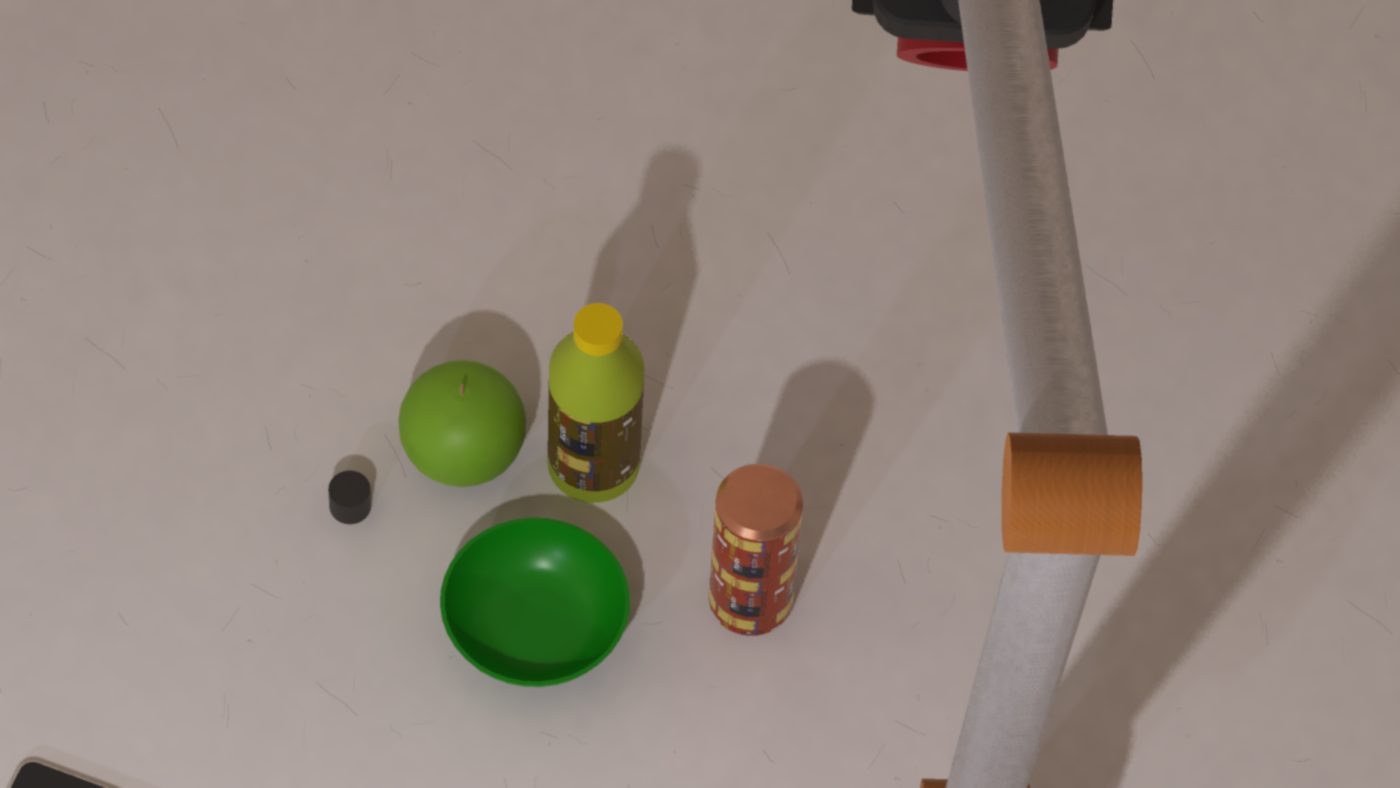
The depth of the bowl @ (535,602) is 10.6 feet.
From where the picture was taken, the spot at (932,781) is about 10.0 feet away.
The depth of the can @ (755,549) is 10.3 feet.
The distance from the camera to the cylinder @ (349,497) comes out to 10.7 feet.
The z-distance from the camera to the bottle @ (595,407) is 10.4 feet.
Of the spot at (1038,464) and the spot at (54,99), the one with the larger depth is the spot at (54,99).
The distance separating the cylinder @ (349,497) and the can @ (755,549) is roughly 0.9 feet.
distance from the bowl @ (535,602) to the bottle @ (595,407) is roughly 0.5 feet
